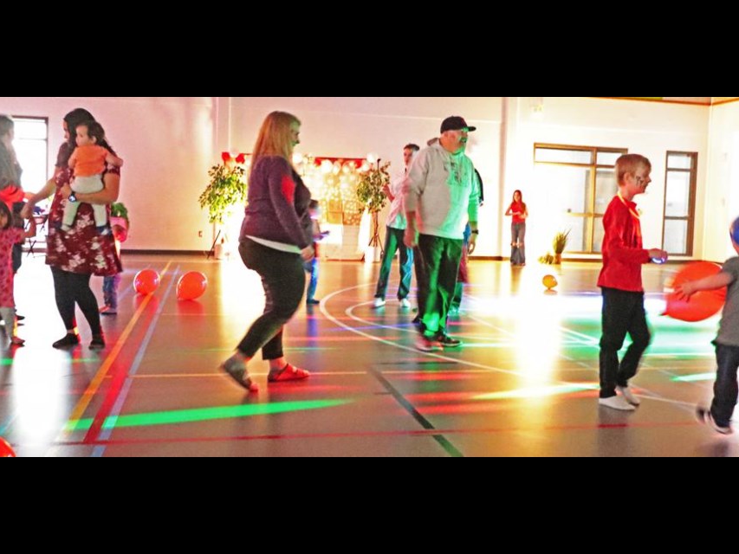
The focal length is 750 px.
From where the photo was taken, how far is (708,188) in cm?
2187

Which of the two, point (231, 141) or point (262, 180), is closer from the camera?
point (262, 180)

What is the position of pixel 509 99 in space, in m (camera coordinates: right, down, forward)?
(3.75, -4.76, 19.95)

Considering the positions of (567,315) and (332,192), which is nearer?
(567,315)

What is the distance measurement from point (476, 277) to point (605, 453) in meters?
10.4

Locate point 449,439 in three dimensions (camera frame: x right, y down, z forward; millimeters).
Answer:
(384, 782, 3593)

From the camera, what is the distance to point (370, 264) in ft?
56.6

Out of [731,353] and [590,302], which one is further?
[590,302]

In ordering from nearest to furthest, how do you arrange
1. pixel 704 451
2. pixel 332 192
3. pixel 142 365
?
pixel 704 451, pixel 142 365, pixel 332 192

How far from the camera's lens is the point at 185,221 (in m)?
18.9

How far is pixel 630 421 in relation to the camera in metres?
4.01

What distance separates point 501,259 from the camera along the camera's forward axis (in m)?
20.4

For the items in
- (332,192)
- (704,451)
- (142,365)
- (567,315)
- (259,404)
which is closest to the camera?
(704,451)

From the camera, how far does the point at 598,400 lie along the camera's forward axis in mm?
4479

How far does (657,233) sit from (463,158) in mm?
17082

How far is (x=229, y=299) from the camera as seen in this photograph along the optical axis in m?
9.38

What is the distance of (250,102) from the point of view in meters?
18.6

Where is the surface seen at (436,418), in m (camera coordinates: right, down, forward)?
(0.36, 0.76, 3.98)

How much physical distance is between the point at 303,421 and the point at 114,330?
3.47 meters

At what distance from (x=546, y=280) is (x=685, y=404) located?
7.21 meters

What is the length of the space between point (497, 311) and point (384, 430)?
524 cm

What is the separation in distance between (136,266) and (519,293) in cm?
755

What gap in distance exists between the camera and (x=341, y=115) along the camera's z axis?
18964mm
